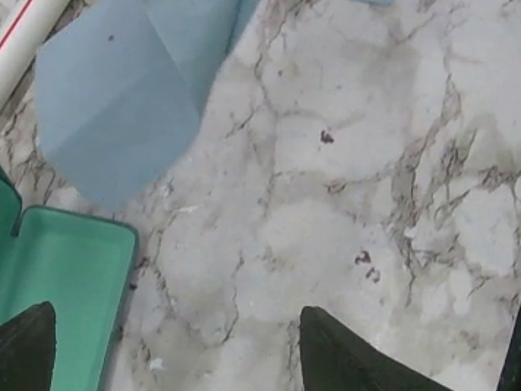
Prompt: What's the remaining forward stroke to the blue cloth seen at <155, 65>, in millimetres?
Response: 79 millimetres

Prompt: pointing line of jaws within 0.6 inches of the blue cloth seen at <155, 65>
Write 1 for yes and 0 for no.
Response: 0

